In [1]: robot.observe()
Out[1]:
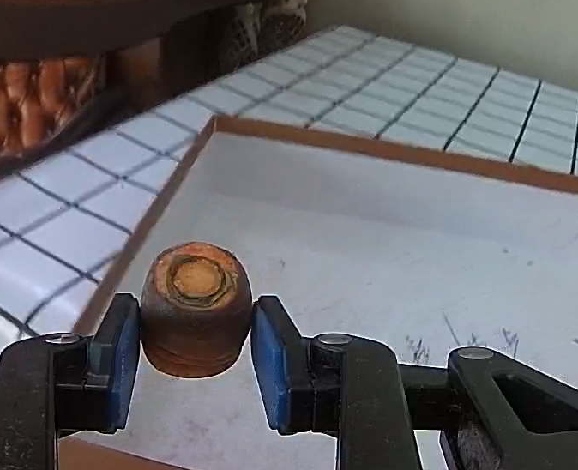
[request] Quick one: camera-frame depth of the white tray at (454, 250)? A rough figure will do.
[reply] 33 centimetres
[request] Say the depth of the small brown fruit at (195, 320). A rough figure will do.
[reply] 13 centimetres
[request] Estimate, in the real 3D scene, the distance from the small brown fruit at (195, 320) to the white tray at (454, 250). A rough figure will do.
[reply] 22 centimetres
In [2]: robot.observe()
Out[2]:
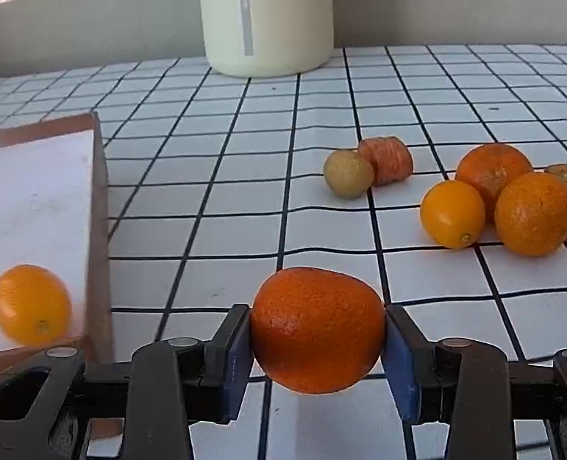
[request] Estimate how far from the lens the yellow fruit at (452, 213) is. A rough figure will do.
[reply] 25 centimetres
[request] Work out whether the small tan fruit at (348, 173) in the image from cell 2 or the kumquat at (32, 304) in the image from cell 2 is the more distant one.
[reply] the small tan fruit
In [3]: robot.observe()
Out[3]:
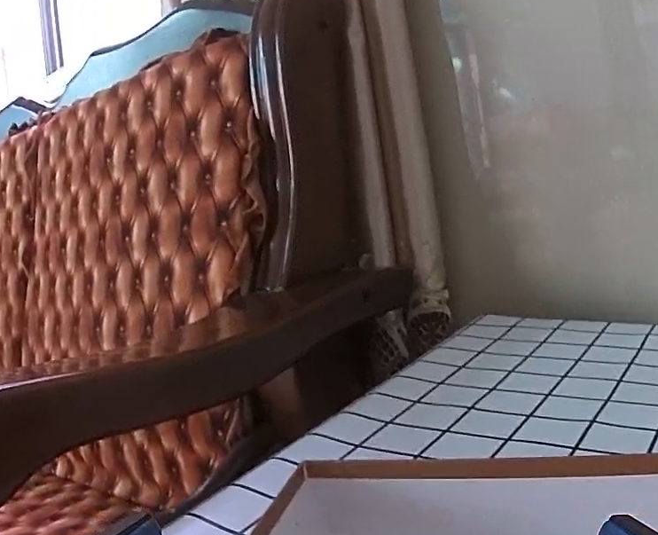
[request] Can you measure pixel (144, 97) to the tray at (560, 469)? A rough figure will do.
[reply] 67 centimetres
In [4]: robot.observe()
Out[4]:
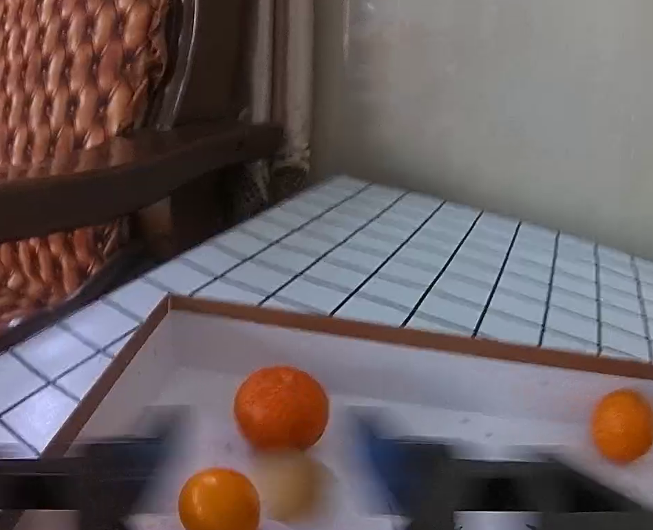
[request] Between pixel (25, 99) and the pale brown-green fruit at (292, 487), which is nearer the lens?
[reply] the pale brown-green fruit at (292, 487)
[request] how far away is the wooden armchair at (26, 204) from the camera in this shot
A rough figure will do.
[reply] 33 centimetres
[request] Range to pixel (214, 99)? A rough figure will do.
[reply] 59 centimetres
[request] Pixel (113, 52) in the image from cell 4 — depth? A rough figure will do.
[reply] 54 centimetres
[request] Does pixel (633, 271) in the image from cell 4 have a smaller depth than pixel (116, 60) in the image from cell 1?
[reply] yes
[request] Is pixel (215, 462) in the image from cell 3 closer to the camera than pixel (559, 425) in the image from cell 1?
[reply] no
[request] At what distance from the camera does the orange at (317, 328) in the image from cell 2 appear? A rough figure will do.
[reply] 13 centimetres
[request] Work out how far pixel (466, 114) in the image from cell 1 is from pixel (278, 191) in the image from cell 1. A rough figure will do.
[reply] 25 centimetres
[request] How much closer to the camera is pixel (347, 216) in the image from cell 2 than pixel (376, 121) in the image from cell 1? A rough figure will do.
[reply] 19 centimetres
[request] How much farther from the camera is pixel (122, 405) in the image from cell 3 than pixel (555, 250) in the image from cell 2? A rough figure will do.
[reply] 18 centimetres
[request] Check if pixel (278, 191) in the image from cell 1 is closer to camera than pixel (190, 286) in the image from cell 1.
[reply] no
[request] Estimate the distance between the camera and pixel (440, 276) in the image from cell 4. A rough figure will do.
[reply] 43 centimetres
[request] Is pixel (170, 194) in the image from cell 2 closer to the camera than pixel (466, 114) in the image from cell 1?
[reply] yes
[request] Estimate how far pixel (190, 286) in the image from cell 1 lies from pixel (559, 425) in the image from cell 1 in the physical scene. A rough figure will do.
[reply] 8 centimetres
